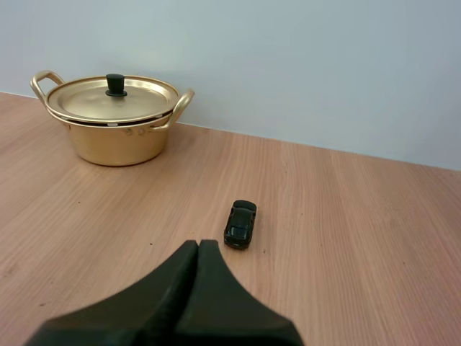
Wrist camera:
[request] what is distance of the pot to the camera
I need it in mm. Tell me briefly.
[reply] About 322 mm.
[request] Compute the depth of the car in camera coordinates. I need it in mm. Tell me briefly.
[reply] Roughly 281 mm.
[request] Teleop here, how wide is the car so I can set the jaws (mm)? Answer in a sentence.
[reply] It measures about 27 mm.
